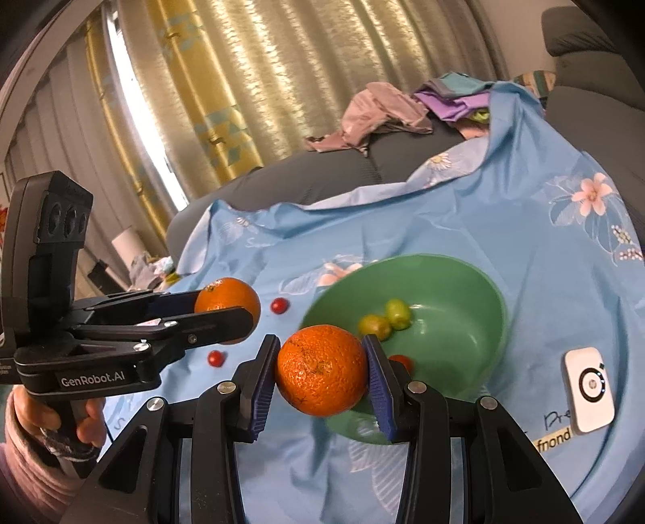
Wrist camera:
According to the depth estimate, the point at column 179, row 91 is 76 cm from the camera.
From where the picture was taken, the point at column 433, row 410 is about 6 cm away.
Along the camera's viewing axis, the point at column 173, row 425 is 6 cm out.
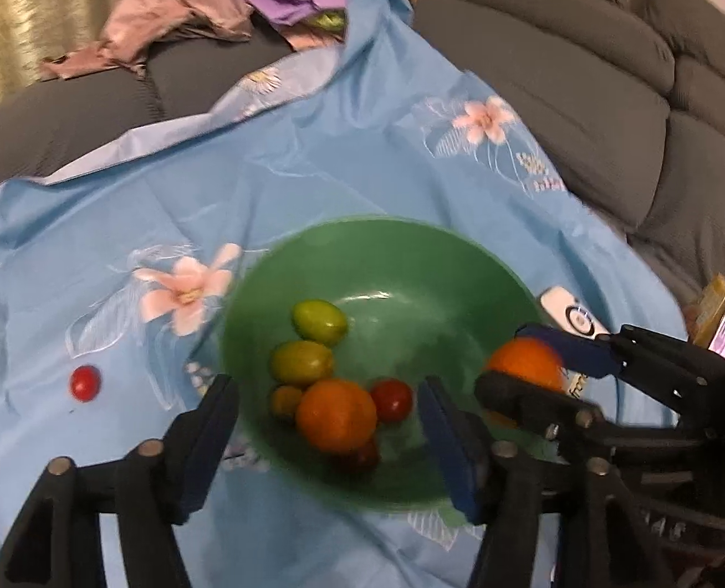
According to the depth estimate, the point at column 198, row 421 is 8 cm from the camera.
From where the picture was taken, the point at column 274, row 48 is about 49 cm away.
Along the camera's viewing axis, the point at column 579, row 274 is 35 cm out.
